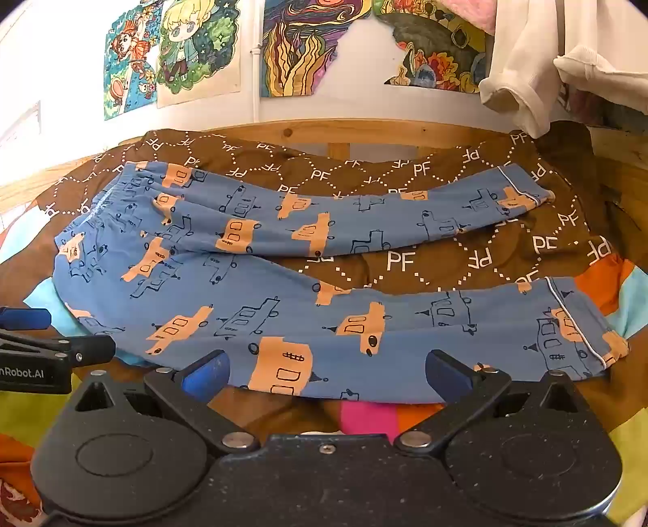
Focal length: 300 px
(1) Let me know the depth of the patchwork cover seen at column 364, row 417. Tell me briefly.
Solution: 7.1 inches, roughly.
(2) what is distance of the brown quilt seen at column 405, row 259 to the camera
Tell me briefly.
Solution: Maybe 13.6 inches.
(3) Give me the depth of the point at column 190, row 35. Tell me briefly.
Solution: About 21.1 inches from the camera.
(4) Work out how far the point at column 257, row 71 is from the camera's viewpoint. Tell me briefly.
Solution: Close to 22.8 inches.
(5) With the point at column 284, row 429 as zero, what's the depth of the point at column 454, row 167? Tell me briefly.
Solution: Close to 11.3 inches.
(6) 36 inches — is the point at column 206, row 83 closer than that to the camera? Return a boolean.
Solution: True
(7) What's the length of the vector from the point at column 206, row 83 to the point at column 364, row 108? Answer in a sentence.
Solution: It comes to 15.8 inches.
